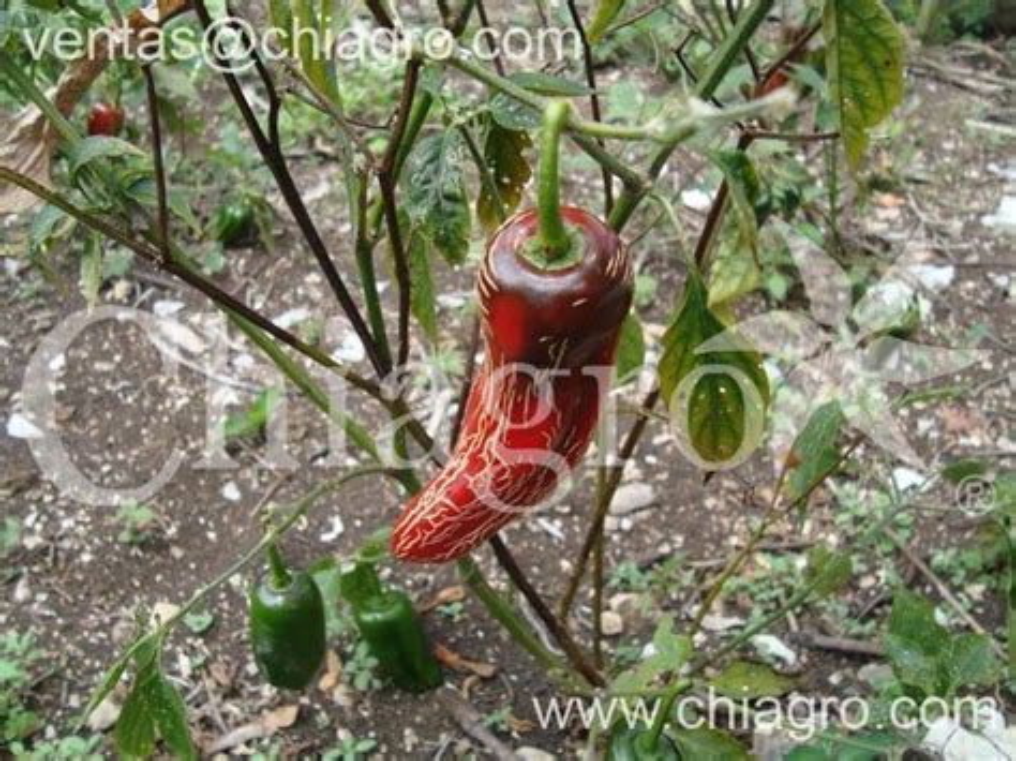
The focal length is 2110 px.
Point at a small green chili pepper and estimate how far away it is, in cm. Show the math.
Position in the image: (288, 624)
Endpoints: (273, 545), (292, 689)
Span in the image = √((292 − 273)² + (689 − 545)²) = 145 px
Actual span ≈ 5.0 cm
Distance from the camera = focal length × actual span ÷ span in the image = 2110 × 5.0 ÷ 145 = 72.8 cm
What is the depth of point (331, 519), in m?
0.897
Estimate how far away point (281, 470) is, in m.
0.921
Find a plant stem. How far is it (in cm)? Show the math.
Position in the image: (236, 566)
Endpoints: (78, 721), (382, 466)
Span in the image = √((382 − 78)² + (721 − 466)²) = 397 px
Actual span ≈ 11.6 cm
Distance from the camera = focal length × actual span ÷ span in the image = 2110 × 11.6 ÷ 397 = 61.7 cm
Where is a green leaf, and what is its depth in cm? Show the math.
Position in the image: (710, 382)
Endpoints: (689, 273), (729, 461)
Span in the image = √((729 − 689)² + (461 − 273)²) = 192 px
Actual span ≈ 4.8 cm
Distance from the camera = focal length × actual span ÷ span in the image = 2110 × 4.8 ÷ 192 = 52.8 cm
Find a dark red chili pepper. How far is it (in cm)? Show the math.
Position in the image: (528, 367)
Endpoints: (459, 556), (566, 106)
Span in the image = √((566 − 459)² + (556 − 106)²) = 463 px
Actual span ≈ 11.3 cm
Distance from the camera = focal length × actual span ÷ span in the image = 2110 × 11.3 ÷ 463 = 51.5 cm
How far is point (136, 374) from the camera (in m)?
0.982
